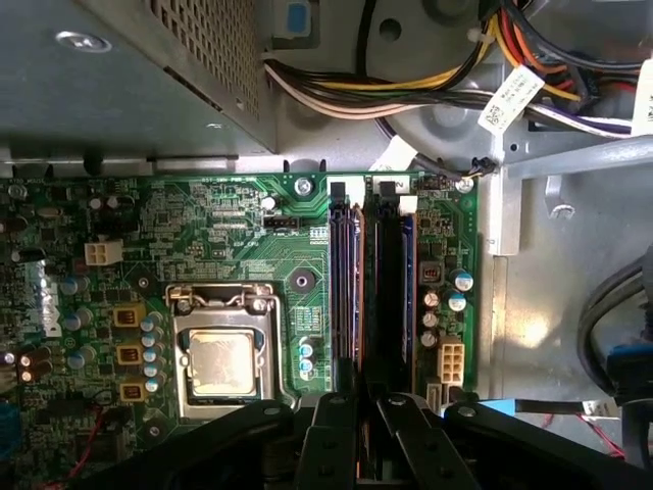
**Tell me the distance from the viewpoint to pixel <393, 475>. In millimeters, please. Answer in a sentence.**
Relative to the camera, pixel <393, 475> sits at a depth of 96 millimeters.

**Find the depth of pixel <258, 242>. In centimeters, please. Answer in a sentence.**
The range from the camera to pixel <258, 242> is 18.6 centimeters.

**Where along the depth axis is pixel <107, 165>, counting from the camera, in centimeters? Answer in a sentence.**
The range from the camera to pixel <107, 165> is 18.9 centimeters.

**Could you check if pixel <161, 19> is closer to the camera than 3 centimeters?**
No.

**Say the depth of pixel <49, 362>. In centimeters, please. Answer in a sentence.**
From the lens, pixel <49, 362> is about 19.6 centimeters away.

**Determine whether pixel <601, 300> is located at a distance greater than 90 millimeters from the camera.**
Yes.

